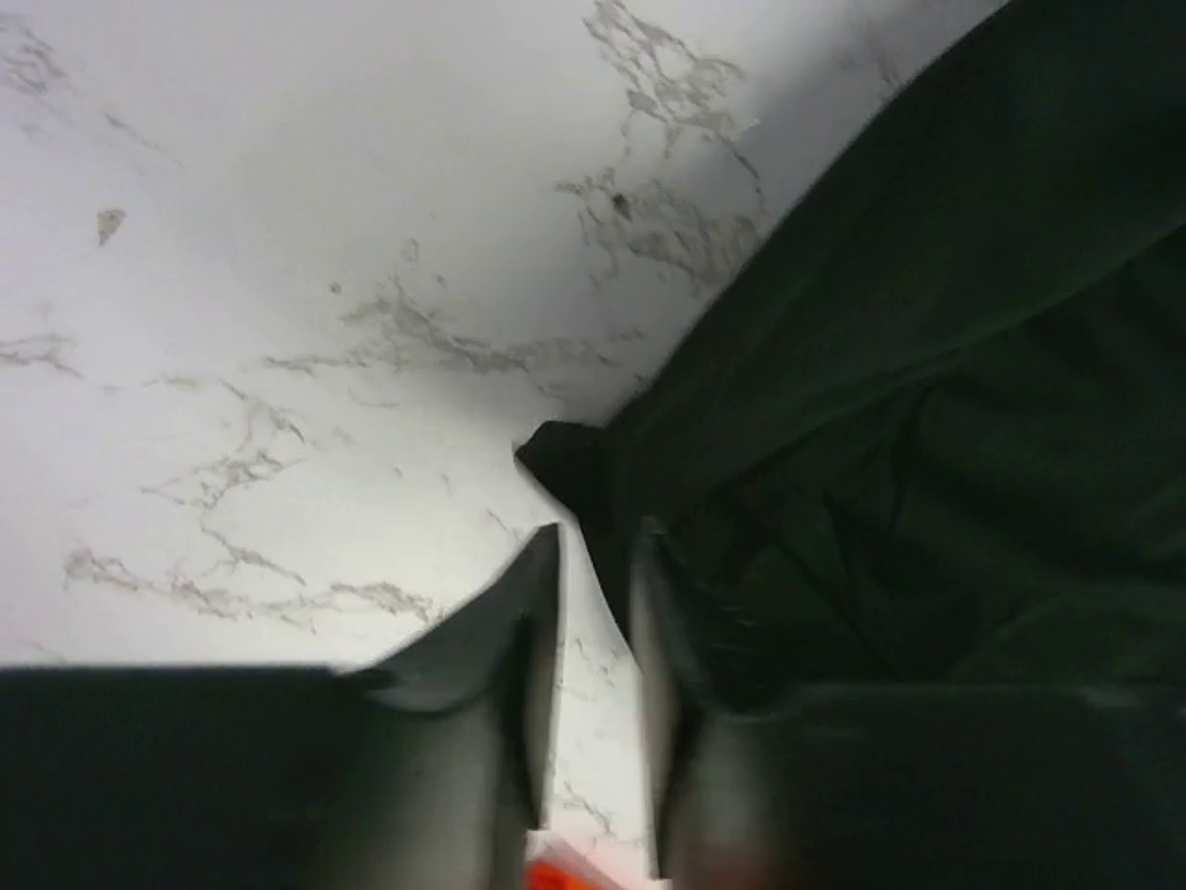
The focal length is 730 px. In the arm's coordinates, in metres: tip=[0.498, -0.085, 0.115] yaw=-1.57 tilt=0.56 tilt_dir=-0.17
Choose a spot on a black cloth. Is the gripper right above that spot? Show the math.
Black cloth: pixel (908, 449)
Spot straight below the gripper: (567, 409)
Offset right in the picture: about 0.116 m
Offset up in the picture: about -0.015 m
Picture right, in the arm's axes = (cos(yaw), sin(yaw)) = (cos(-1.57), sin(-1.57)) = (0.001, -1.000)
Picture up, in the arm's axes = (-sin(yaw), cos(yaw)) = (1.000, 0.001)
Move = offset right * picture right + offset up * picture up = 0.116 * (0.001, -1.000) + (-0.015) * (1.000, 0.001) = (-0.015, -0.116) m
New position = tip + move = (0.498, -0.085) + (-0.015, -0.116) = (0.483, -0.201) m
Length of the move = sqrt((-0.015)^2 + (-0.116)^2) = 0.117 m
Lined up (within 0.02 m)? 0.117 >= 0.02, so no
